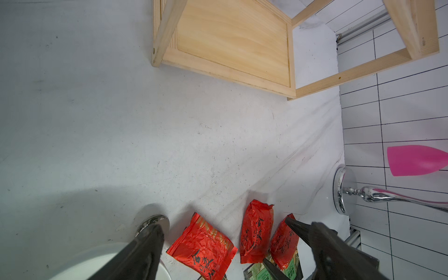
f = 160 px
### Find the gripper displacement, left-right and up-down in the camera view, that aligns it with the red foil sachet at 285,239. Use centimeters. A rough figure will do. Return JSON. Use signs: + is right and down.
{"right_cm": 11, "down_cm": 22}

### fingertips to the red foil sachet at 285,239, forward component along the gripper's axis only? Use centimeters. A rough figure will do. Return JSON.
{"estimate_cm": 13}

